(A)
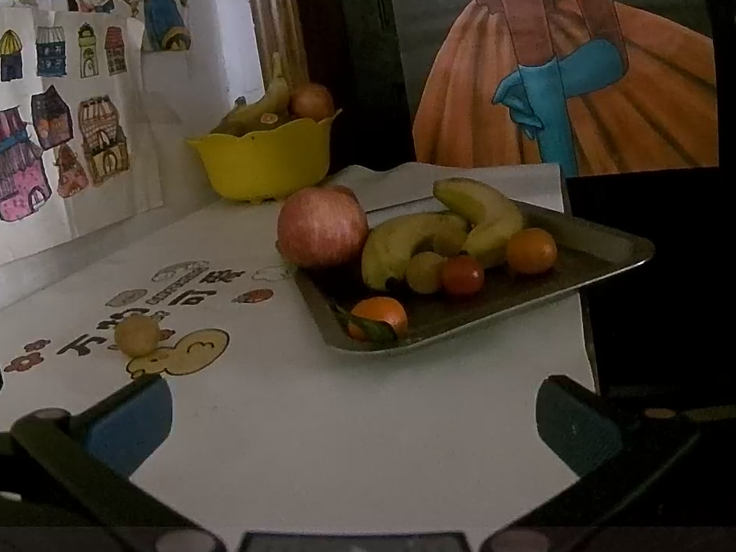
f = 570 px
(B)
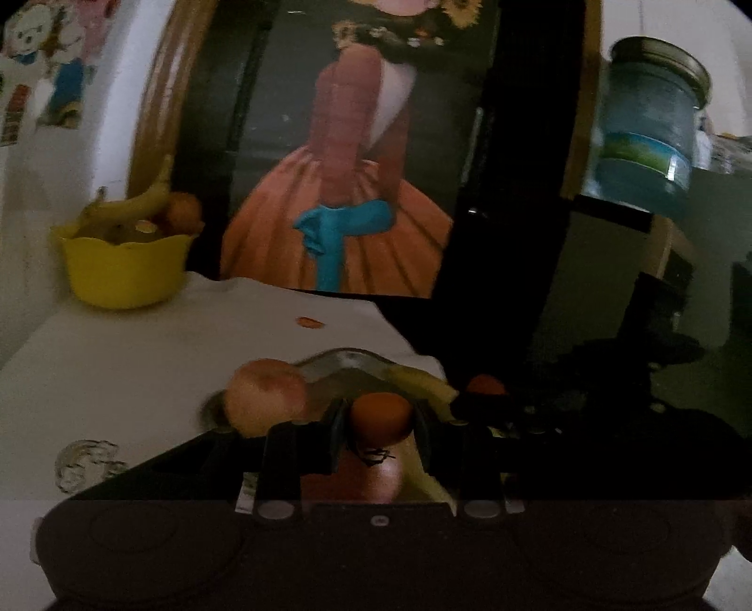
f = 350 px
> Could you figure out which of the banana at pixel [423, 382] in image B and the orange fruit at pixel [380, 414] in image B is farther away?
the banana
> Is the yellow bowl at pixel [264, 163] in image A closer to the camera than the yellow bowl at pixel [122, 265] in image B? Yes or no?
no
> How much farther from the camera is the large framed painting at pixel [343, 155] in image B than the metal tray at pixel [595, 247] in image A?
394 mm
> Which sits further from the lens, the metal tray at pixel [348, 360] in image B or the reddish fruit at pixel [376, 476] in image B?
the metal tray
